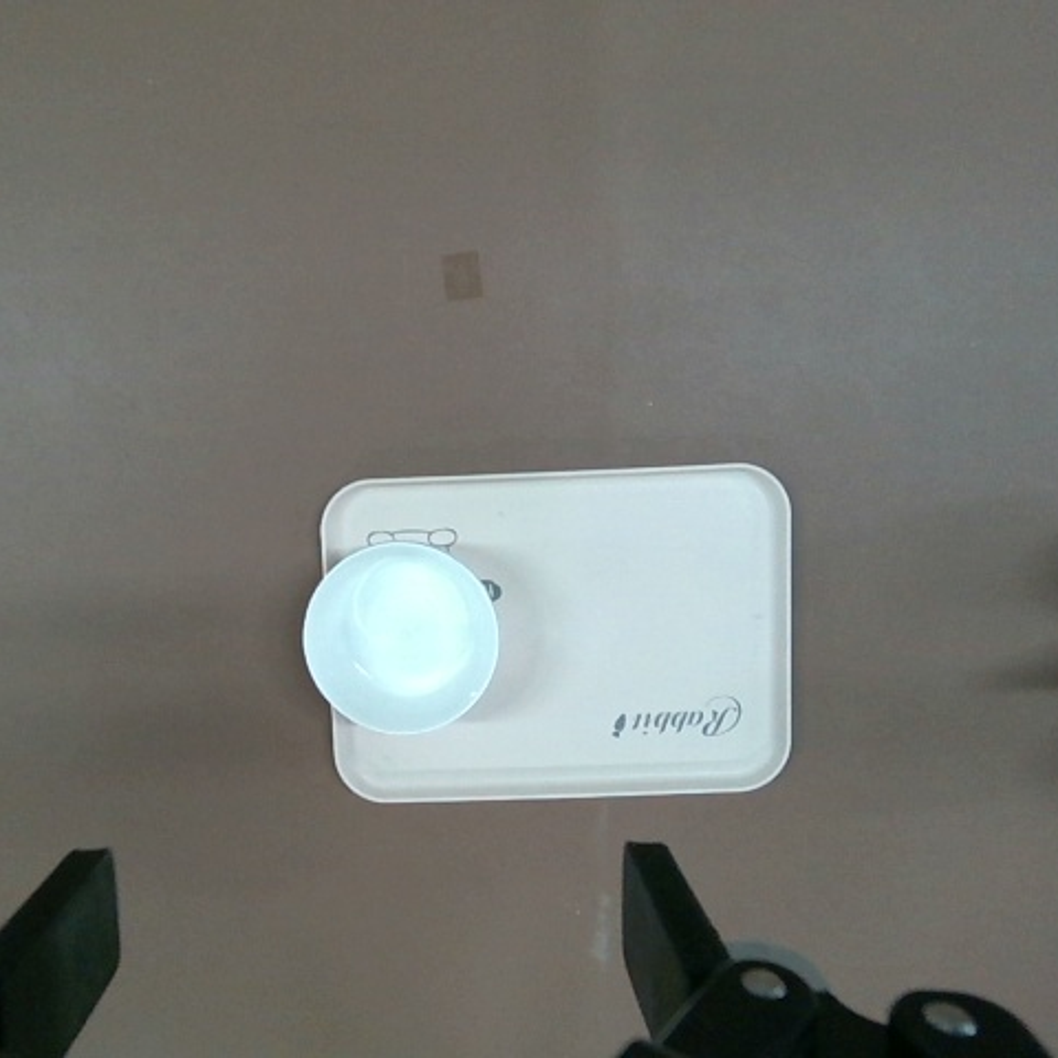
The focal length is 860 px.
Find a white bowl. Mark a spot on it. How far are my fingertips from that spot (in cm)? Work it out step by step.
Where the fingertips would meet: pixel (374, 861), depth: about 16.4 cm
White bowl: pixel (400, 622), depth: about 55.6 cm
Ahead = object depth - fingertip depth = 55.6 - 16.4 = 39.2 cm
Right of the fingertips: about -0.8 cm
Down from the fingertips: about -0.8 cm
Distance = sqrt(ahead^2 + right^2 + down^2) = sqrt(39.2^2 + (-0.8)^2 + (-0.8)^2) = 39.2 cm
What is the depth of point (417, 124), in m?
0.540
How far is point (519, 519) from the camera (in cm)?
56.3
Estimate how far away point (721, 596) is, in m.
0.562
